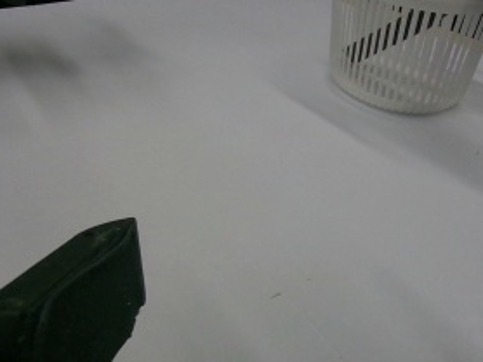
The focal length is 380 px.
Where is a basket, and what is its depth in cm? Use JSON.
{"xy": [407, 53], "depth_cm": 27.5}
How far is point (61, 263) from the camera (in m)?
0.06
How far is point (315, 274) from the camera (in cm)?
19.2
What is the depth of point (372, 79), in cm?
30.5
